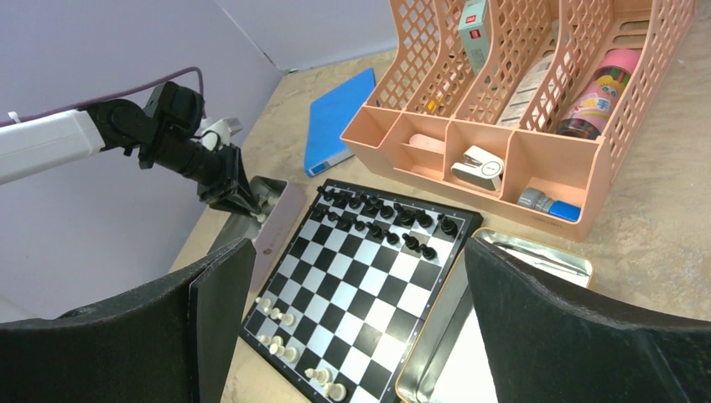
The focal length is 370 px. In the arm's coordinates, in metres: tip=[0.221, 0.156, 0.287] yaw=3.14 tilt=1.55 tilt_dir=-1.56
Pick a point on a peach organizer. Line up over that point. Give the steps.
Peach organizer: pixel (646, 84)
Where the gripper would land: (520, 376)
Offset right in the picture ≈ 0.199 m
Offset up in the picture ≈ 0.243 m
Picture right, in the arm's axes = (cos(yaw), sin(yaw)) = (cos(3.14), sin(3.14)) = (-1.000, 0.002)
Picture up, in the arm's axes = (-sin(yaw), cos(yaw)) = (-0.002, -1.000)
Move = offset right * picture right + offset up * picture up = 0.199 * (-1.000, 0.002) + 0.243 * (-0.002, -1.000) = (-0.199, -0.243) m
New position = tip + move = (0.221, 0.156) + (-0.199, -0.243) = (0.022, -0.087) m
Length of the move = sqrt((-0.199)^2 + (-0.243)^2) = 0.314 m
Lined up already (within 0.02 m)? 0.314 >= 0.02, so no
